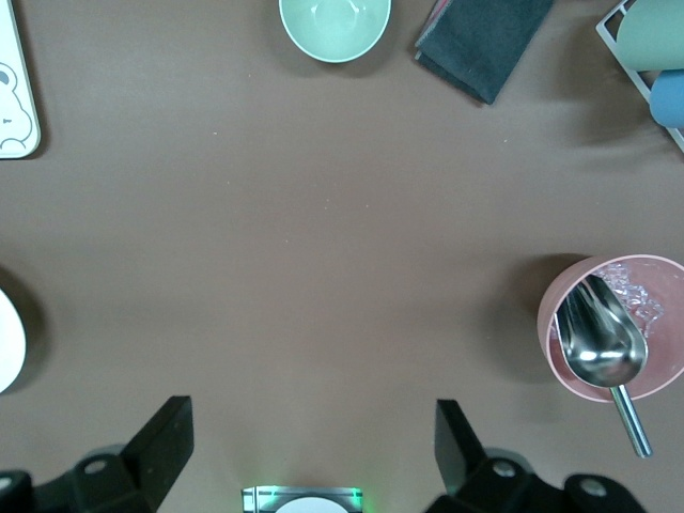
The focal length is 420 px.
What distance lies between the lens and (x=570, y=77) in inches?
20.06

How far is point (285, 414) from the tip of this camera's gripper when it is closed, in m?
0.503

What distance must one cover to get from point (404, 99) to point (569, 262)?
0.318m

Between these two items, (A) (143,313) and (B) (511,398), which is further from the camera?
(B) (511,398)

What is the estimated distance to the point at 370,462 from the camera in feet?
2.141

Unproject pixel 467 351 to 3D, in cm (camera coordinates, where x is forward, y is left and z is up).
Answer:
(60.4, -18.0, -13.6)

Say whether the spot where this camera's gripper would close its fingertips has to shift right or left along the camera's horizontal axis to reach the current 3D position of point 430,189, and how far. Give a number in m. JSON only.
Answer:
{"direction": "right", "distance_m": 0.123}

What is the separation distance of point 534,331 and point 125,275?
58.6cm

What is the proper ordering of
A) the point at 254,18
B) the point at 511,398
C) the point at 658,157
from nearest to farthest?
the point at 254,18, the point at 658,157, the point at 511,398

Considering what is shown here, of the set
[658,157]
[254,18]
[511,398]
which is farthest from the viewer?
[511,398]

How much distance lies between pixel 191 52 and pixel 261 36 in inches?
3.42

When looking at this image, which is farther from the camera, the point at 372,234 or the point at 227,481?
the point at 227,481

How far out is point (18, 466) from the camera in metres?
0.647

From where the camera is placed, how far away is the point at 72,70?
501 millimetres

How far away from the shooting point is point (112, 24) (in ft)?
1.604

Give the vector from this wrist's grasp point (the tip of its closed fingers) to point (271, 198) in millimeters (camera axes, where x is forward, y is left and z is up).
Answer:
(380, 84, 139)

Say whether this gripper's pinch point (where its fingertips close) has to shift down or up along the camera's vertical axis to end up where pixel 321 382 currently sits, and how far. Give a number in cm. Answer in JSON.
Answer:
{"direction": "down", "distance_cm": 12.4}

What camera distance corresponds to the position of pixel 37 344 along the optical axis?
59.4 centimetres

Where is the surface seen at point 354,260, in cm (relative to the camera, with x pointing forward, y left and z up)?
(56.7, -1.3, -0.3)

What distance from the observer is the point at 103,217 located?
0.548 m

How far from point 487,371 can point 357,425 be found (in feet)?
0.702

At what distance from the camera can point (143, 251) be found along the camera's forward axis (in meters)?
0.561

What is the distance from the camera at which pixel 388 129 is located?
1.718 ft

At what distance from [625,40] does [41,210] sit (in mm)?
730

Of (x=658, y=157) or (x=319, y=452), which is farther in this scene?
(x=319, y=452)

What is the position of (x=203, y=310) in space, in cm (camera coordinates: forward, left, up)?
(58.4, 19.9, -7.4)

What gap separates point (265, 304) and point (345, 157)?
229 millimetres
